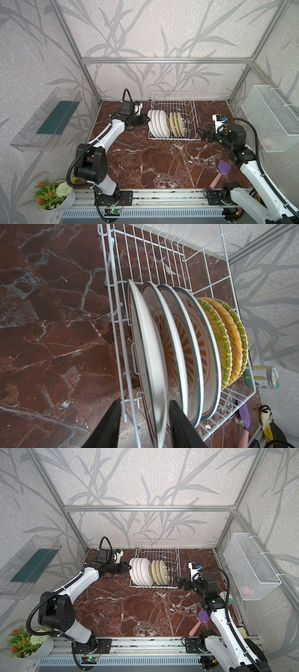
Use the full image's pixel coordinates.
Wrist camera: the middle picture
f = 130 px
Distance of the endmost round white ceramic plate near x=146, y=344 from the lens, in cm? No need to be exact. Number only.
9

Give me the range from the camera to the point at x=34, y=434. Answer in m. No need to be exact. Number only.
0.18

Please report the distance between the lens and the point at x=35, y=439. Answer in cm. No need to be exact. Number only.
17

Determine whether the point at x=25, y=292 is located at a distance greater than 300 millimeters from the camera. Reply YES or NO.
NO

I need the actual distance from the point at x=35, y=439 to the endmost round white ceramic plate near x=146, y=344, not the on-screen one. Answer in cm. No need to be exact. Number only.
23

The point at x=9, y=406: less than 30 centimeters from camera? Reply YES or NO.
YES

